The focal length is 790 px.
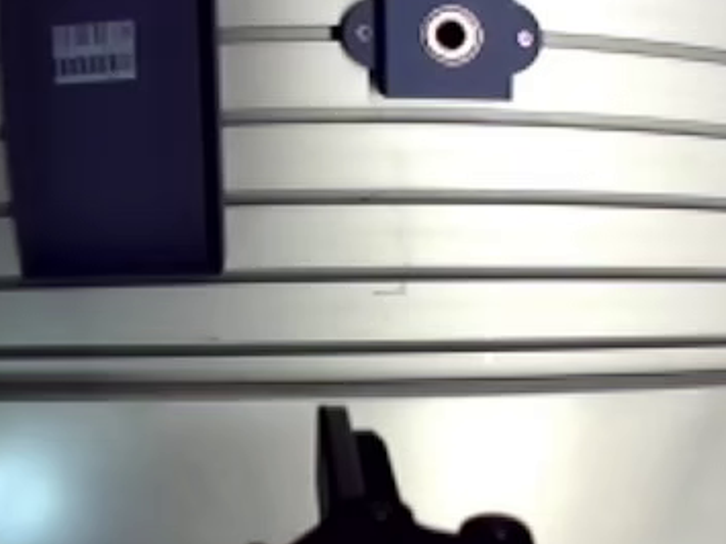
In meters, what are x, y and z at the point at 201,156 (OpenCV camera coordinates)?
(-0.095, -0.069, 0.458)

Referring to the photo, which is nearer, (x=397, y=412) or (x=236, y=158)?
(x=236, y=158)

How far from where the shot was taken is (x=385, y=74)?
1.425 feet

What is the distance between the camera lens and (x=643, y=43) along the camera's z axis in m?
0.470

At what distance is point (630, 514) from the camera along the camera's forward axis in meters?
0.559

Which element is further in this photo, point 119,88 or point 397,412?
point 397,412

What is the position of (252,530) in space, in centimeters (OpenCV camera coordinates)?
(-7.7, 18.5, 53.7)

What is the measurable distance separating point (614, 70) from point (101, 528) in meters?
0.474

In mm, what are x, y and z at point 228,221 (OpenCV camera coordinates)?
(-83, -31, 478)

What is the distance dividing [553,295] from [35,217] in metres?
0.335

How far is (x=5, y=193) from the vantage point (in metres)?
0.458

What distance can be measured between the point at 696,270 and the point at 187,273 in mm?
345

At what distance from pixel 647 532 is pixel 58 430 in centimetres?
45.1

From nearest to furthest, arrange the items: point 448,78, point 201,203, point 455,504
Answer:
point 448,78, point 201,203, point 455,504

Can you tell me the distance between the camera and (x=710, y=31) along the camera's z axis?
0.464 metres

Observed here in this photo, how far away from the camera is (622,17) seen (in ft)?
1.502

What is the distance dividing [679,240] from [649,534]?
0.234m

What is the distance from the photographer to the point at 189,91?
17.54 inches

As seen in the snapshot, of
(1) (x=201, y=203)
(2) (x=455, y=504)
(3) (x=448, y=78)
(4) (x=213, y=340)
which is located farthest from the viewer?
(2) (x=455, y=504)

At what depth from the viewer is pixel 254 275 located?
0.494 m

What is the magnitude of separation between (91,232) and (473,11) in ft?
0.867

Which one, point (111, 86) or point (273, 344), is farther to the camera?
point (273, 344)

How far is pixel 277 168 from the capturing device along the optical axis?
470mm
